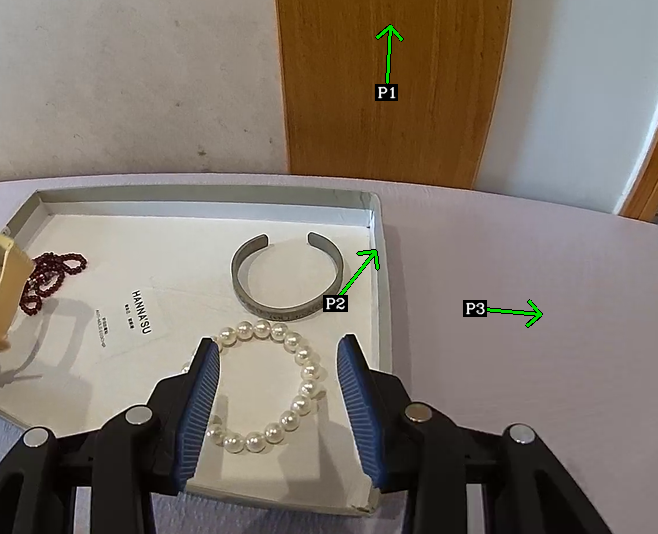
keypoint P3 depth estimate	20 cm.
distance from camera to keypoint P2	22 cm.
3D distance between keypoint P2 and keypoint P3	12 cm.
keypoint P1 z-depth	20 cm.
